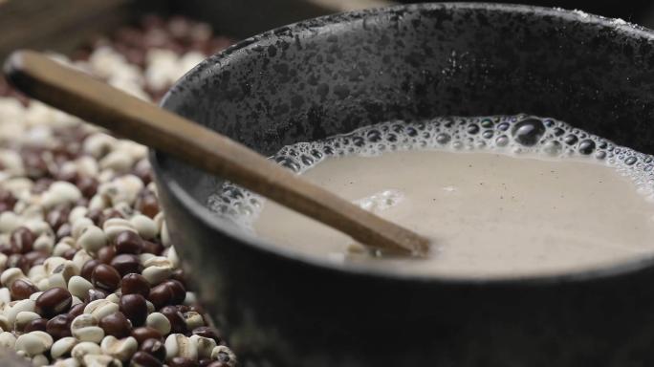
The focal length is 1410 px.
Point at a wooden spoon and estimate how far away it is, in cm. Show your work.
Position in the image: (200, 148)
Opposite edges: (8, 59), (426, 251)
Span in pixels = √((426 - 8)² + (251 - 59)²) = 460 px
Physical span ≈ 11.0 cm
Distance = focal length · physical span / span in pixels = 1410 · 11.0 / 460 = 33.7 cm
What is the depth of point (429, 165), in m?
0.415
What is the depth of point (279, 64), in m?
0.405
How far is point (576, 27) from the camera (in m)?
0.413
